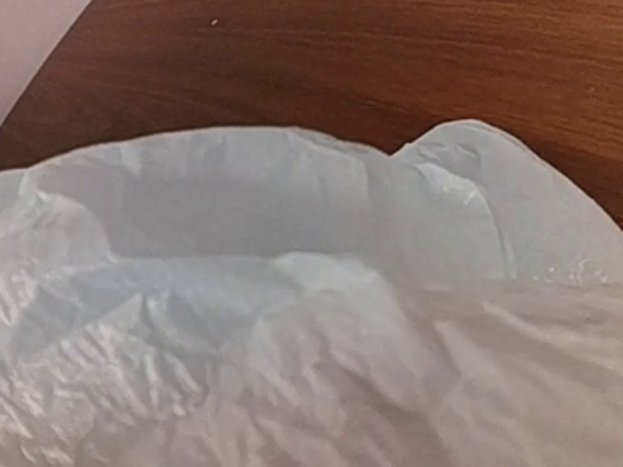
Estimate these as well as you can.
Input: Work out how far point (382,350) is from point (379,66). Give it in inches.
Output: approx 6.5 inches
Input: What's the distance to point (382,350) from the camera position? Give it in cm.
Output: That's 16.7 centimeters.
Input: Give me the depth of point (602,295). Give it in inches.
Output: Somewhere near 6.0 inches.
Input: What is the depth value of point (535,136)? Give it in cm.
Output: Point (535,136) sits about 21.1 centimeters away.
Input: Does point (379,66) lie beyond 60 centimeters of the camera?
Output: Nope
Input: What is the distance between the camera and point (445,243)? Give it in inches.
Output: Roughly 7.0 inches from the viewpoint.
